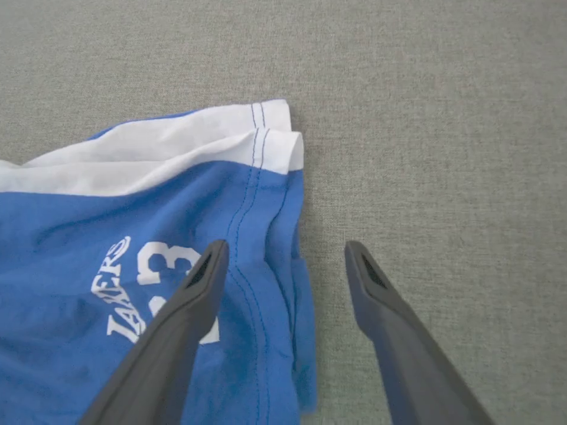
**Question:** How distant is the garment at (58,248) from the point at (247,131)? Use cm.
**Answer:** 11.5 centimeters

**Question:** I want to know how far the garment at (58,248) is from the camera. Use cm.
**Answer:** 14.7 centimeters

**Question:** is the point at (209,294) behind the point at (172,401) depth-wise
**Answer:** Yep

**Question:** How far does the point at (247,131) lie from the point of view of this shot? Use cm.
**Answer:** 14.7 centimeters

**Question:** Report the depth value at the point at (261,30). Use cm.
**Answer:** 20.2 centimeters

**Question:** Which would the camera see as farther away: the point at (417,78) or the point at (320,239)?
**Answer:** The point at (417,78)

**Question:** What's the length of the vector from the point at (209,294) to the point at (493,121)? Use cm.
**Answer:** 16.2 centimeters

